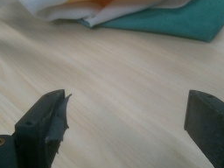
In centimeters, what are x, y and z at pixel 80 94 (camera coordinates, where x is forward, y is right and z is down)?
(15.3, -2.6, 0.9)

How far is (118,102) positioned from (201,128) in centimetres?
7.1

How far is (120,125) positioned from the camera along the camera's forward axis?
5.31 inches

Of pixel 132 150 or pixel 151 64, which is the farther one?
pixel 151 64

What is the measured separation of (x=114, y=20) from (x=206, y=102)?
12.9 cm

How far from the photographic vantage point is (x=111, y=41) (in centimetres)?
18.0

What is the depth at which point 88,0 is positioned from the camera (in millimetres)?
177

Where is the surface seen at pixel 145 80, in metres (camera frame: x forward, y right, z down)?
(0.152, 0.027, -0.002)

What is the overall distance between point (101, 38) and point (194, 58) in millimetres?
86

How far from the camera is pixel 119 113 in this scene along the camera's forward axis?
0.140 meters

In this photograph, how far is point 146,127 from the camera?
5.20 inches

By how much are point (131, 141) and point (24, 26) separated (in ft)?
0.564

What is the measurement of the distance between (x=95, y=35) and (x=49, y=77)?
0.061 m

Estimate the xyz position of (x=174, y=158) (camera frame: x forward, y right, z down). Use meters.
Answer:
(0.119, 0.039, 0.047)

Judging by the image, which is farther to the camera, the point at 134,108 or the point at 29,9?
the point at 29,9

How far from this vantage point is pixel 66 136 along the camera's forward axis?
0.135 m

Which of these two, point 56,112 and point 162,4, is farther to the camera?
point 162,4

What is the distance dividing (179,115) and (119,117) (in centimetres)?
4.3

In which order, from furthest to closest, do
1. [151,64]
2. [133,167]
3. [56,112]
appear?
[151,64] > [133,167] > [56,112]

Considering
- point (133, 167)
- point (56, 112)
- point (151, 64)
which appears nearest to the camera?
point (56, 112)

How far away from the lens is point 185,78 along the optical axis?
0.149 m

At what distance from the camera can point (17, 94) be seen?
0.530 ft

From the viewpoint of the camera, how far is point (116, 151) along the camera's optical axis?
0.125 metres
